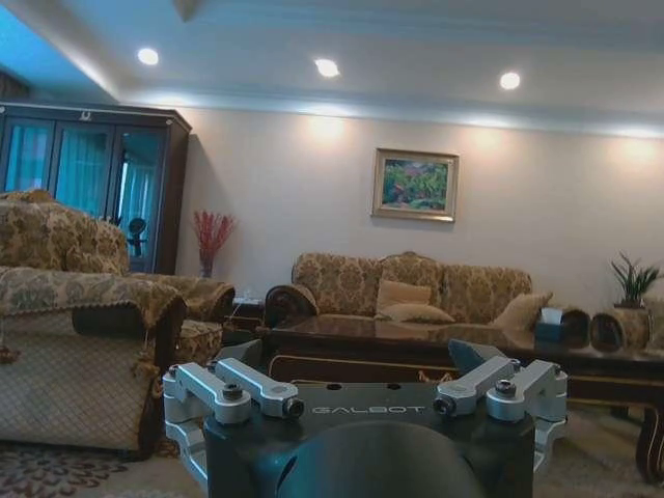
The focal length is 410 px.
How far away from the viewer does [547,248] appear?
3.842 metres

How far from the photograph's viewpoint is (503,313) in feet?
10.737

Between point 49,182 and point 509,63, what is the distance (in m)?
3.975

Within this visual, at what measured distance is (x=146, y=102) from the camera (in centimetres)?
394.7

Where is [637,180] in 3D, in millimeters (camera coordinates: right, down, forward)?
(2894, -735, 3901)

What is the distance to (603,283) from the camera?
12.506 feet

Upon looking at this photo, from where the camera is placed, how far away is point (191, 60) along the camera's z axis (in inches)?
139.37

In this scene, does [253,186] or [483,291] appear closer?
[483,291]

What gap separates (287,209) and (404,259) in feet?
3.899

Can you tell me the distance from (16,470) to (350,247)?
9.433 feet

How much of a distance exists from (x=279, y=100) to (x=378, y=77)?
98.5 centimetres

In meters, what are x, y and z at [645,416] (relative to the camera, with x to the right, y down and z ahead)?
(1.277, 0.660, 1.680)

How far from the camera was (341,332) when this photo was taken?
1.727 m

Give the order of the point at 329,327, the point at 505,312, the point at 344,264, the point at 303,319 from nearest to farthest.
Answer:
the point at 329,327 → the point at 303,319 → the point at 505,312 → the point at 344,264

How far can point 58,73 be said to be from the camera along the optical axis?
348.2 centimetres

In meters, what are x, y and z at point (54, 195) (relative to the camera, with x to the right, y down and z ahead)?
(-2.366, -0.512, 3.401)

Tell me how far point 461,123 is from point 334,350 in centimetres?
308.4

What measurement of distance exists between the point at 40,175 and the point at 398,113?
10.762 ft

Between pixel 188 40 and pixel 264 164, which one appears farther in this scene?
pixel 264 164

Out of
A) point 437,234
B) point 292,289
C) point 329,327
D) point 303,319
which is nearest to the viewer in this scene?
point 329,327

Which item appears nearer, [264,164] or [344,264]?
[344,264]

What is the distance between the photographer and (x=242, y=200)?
388.6 cm

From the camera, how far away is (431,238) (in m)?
3.860
